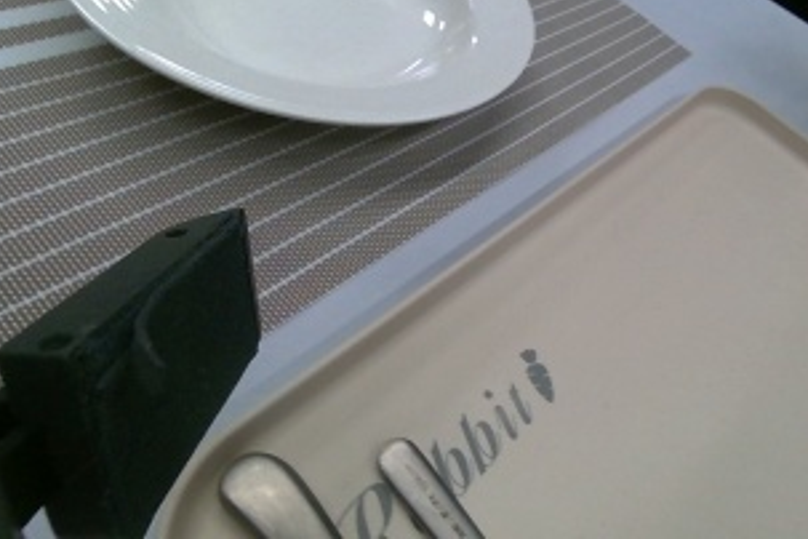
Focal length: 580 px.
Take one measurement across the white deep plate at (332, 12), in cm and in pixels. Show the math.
Actual size ~ 19.7 cm
Opposite edges: (81, 12), (529, 12)
Apparent size = 529 - 81 = 448 px
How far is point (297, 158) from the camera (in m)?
0.240
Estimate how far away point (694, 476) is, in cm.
20.4
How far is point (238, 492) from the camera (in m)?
0.152
